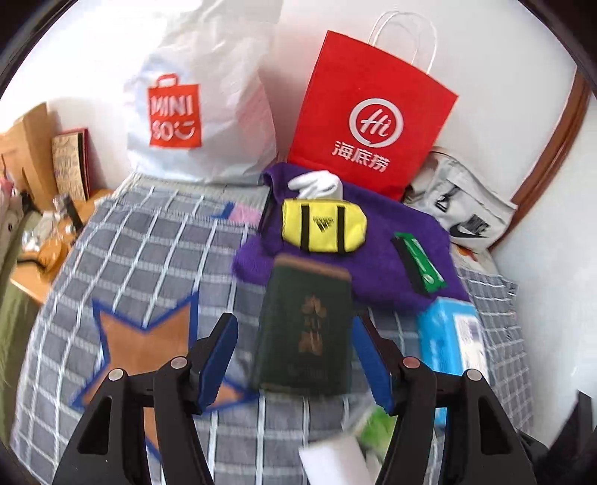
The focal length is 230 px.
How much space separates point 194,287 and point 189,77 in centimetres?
23.6

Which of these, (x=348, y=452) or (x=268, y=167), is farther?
(x=268, y=167)

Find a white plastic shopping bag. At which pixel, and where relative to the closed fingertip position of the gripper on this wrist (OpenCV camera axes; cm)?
[202, 105], offset (-10.5, -20.9, 7.0)

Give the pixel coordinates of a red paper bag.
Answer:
(369, 116)

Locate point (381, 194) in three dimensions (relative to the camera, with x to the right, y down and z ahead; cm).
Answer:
(15.7, -11.8, 38.7)

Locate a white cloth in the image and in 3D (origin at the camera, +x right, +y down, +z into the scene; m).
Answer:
(317, 185), at (0.034, -0.109, 0.327)

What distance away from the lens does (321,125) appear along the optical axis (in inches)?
12.06

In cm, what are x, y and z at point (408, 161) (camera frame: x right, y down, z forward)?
(19.5, -16.8, 33.3)

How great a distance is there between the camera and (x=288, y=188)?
358 mm

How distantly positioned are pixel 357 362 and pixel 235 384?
0.131 m

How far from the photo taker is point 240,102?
210mm

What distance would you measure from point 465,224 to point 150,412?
0.596 meters

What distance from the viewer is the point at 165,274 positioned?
0.750 ft

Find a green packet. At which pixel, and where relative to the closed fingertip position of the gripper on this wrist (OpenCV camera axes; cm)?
(420, 263), offset (21.1, -2.8, 21.5)

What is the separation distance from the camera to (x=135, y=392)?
0.057 metres

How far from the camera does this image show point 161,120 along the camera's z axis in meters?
0.214

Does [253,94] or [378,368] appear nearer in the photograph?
[378,368]

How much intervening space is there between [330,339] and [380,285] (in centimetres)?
11.6

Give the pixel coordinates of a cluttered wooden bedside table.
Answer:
(45,239)

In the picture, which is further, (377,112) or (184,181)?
(184,181)

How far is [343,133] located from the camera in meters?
0.311

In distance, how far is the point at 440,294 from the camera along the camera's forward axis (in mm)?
313

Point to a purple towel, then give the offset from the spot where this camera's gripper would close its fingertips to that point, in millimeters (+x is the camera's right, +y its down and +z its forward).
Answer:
[391, 249], offset (159, -52, 223)
